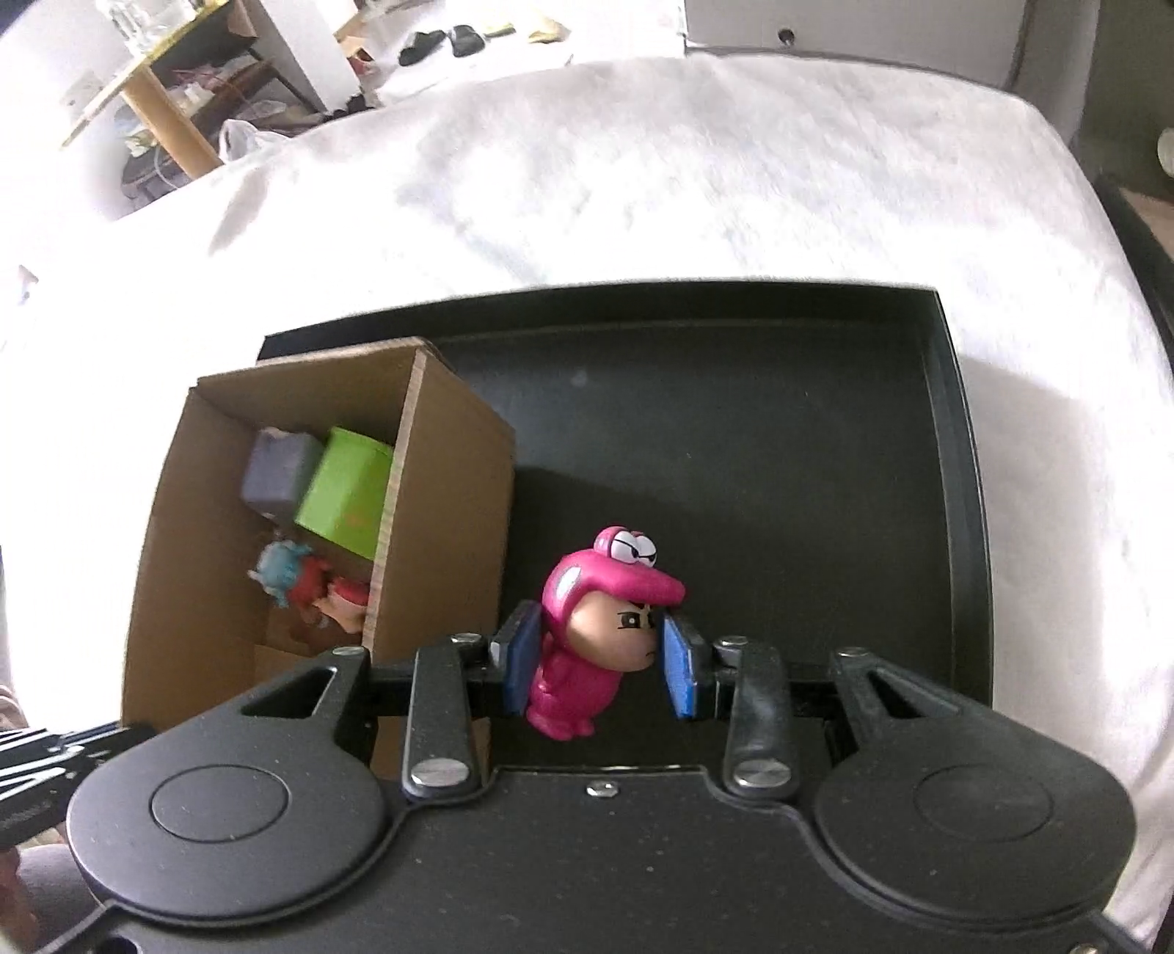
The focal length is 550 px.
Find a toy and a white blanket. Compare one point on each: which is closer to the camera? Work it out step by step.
Toy: at (605, 594), depth: about 13.0 cm
White blanket: at (698, 166), depth: about 33.6 cm
Comparison: 13.0 < 33.6
Answer: toy
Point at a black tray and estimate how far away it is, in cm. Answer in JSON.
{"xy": [784, 435], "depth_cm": 24.6}
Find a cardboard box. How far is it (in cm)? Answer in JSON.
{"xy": [202, 641], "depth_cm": 21.1}
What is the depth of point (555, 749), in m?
0.217
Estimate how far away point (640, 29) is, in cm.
125.3
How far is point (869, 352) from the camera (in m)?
0.250
